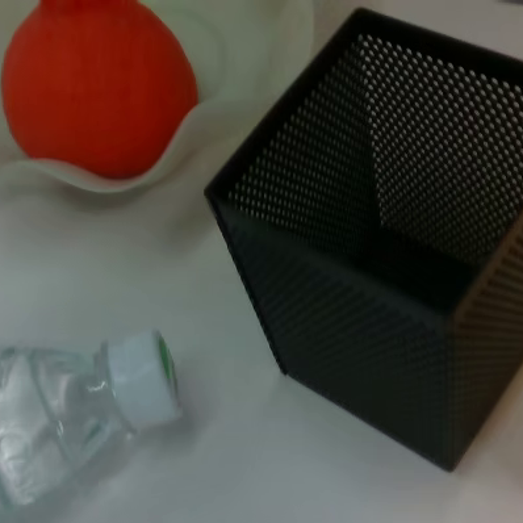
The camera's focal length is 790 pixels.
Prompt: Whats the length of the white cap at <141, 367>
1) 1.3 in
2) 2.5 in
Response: 1

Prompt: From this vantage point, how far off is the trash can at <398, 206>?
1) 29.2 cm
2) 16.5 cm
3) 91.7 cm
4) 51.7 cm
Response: 1

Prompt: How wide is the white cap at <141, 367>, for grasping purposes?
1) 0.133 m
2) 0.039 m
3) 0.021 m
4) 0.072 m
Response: 3

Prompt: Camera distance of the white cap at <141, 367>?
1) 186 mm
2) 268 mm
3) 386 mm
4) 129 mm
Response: 2

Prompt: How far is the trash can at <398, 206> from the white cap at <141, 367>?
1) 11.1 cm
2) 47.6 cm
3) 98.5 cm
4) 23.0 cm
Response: 1

